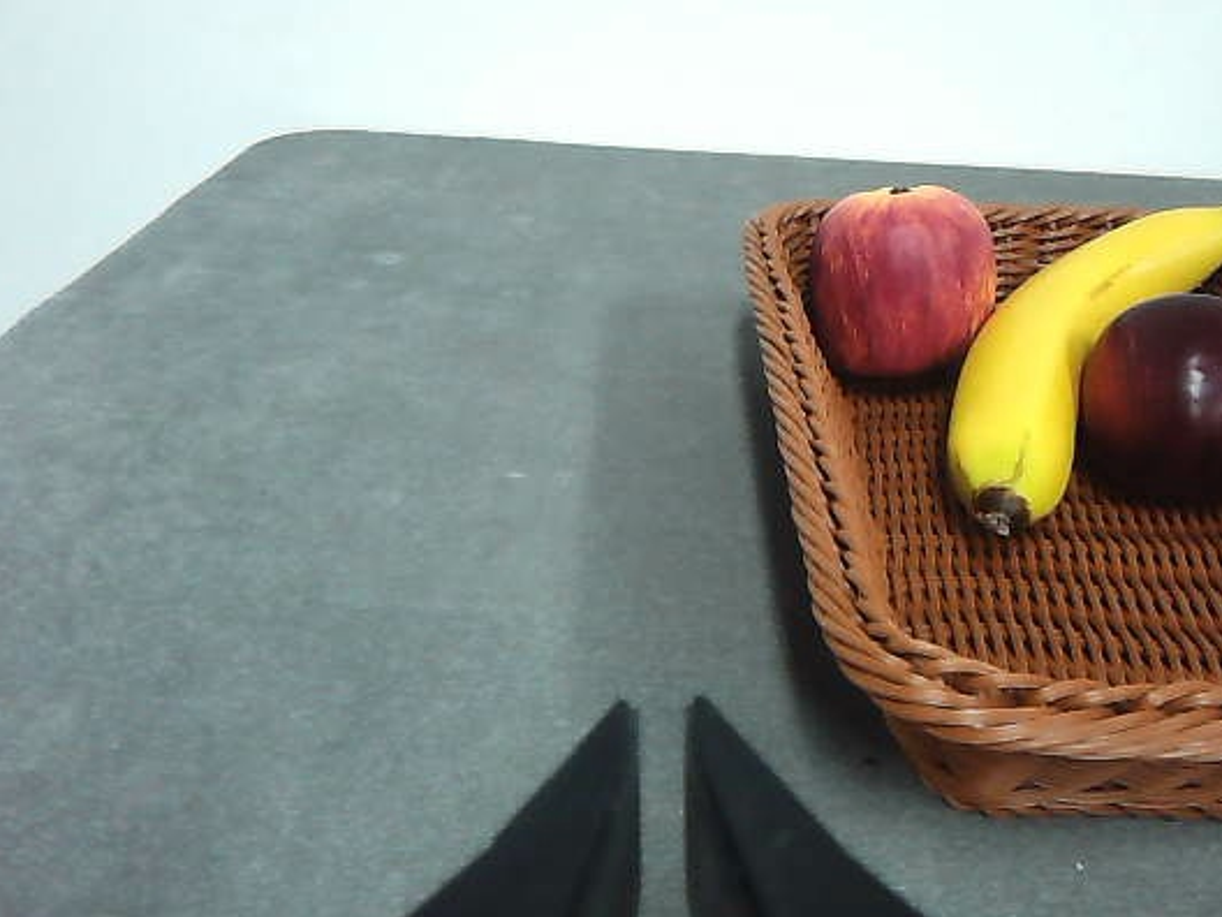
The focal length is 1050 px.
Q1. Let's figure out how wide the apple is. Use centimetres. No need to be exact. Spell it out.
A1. seven centimetres

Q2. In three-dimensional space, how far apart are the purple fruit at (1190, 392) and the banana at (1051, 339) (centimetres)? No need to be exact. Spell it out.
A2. five centimetres

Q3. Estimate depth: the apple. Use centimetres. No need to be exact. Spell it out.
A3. thirty-seven centimetres

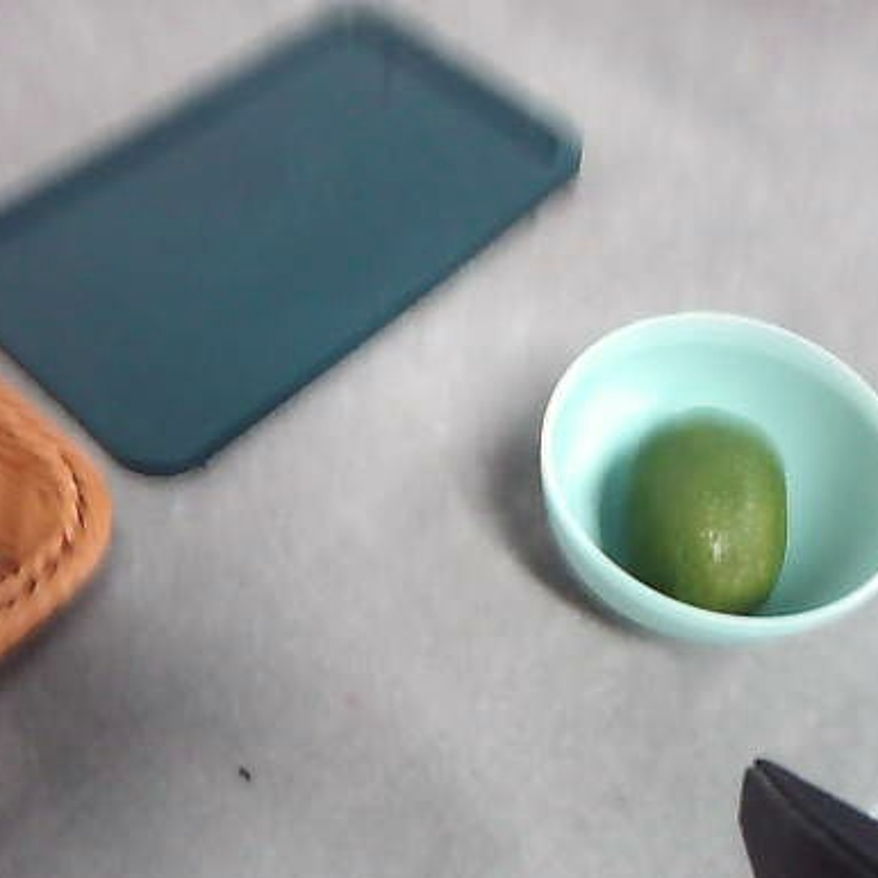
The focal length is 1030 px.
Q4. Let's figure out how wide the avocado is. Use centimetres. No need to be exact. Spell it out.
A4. five centimetres

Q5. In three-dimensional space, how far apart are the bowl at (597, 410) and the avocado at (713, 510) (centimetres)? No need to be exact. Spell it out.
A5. eight centimetres

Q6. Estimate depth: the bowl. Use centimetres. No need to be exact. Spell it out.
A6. forty centimetres

